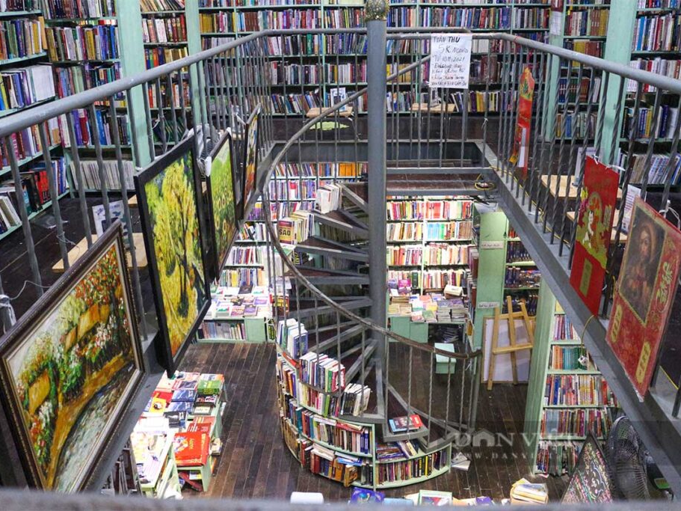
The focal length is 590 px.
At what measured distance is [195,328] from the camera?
2658mm

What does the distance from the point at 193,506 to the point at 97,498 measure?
5cm

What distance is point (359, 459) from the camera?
18.3ft

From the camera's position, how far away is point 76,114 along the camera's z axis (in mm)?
6144

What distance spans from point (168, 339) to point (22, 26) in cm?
440

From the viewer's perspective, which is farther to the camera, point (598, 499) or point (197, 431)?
point (197, 431)

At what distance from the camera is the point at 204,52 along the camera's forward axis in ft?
9.84

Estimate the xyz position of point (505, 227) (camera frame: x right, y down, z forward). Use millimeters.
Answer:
(1910, -328, 6848)

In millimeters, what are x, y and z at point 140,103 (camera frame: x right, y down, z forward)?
(-1854, -1410, 5531)

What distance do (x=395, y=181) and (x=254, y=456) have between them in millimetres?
3117

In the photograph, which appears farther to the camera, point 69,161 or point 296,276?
point 69,161

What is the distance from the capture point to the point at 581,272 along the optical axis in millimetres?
2792

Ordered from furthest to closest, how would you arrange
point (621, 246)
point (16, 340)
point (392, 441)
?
point (392, 441), point (621, 246), point (16, 340)

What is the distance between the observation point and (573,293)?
3000mm

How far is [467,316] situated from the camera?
758 cm

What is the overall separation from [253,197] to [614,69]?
110 inches

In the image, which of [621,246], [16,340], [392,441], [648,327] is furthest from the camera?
[392,441]

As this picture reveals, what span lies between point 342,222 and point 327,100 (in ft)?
7.94

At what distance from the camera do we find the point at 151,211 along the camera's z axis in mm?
2019

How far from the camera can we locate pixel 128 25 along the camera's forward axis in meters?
5.10

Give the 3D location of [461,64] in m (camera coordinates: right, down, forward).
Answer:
(0.94, -1.48, 4.61)

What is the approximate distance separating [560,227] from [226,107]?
2.70 m

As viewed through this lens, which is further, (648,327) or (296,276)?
(296,276)
